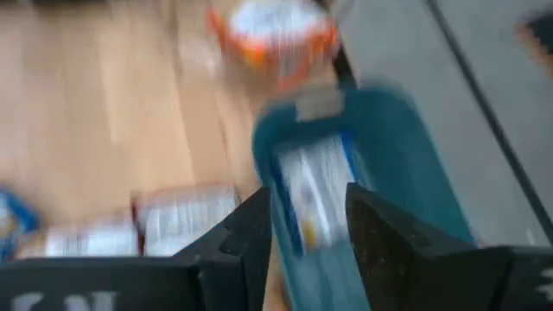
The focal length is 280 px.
range delta pixel [395, 18] minus pixel [338, 54]: 104.2 cm
pixel [490, 104]/pixel [325, 169] closer to camera: pixel [325, 169]
proximity winner pixel [329, 286] vs pixel [434, 269]: pixel [434, 269]
camera depth of pixel [421, 69]: 143.0 cm
d(pixel [338, 54], pixel [421, 69]): 119.6 cm
